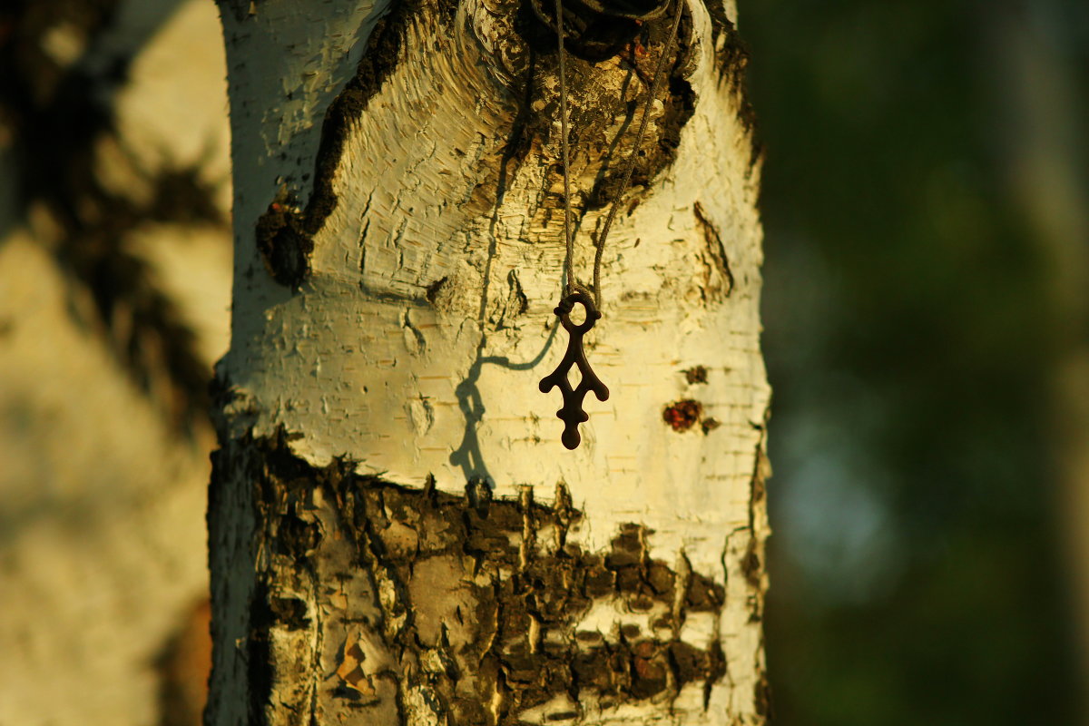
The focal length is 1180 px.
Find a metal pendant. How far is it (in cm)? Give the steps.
Location: (578, 360)
Endpoints: (572, 448), (578, 289)
Apparent size = √((578 - 572)² + (448 - 289)²) = 159 px
True size ≈ 5.5 cm
Distance = focal length · true size / apparent size = 1180 · 5.5 / 159 = 40.8 cm
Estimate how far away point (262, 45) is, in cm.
45.0
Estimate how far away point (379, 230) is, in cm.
41.4
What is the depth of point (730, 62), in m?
0.44
